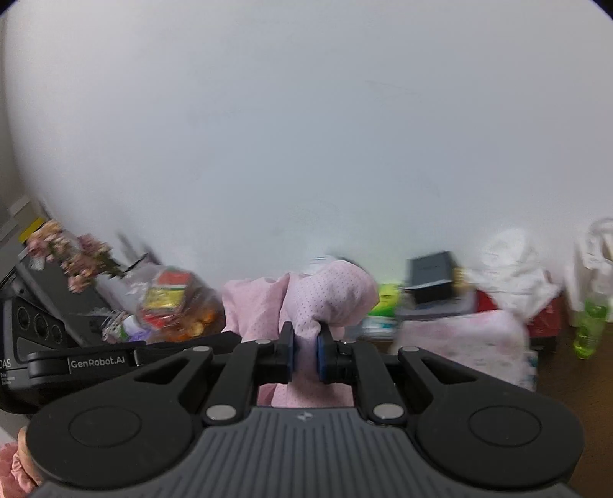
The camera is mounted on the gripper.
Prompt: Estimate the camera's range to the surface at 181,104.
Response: Approx. 39.5 centimetres

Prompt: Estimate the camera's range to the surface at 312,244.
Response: Approx. 46.6 centimetres

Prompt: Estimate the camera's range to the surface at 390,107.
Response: Approx. 26.9 centimetres

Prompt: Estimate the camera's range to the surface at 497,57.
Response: Approx. 17.4 centimetres

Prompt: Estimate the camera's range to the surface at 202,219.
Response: Approx. 56.9 centimetres

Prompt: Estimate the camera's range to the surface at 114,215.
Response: Approx. 79.7 centimetres

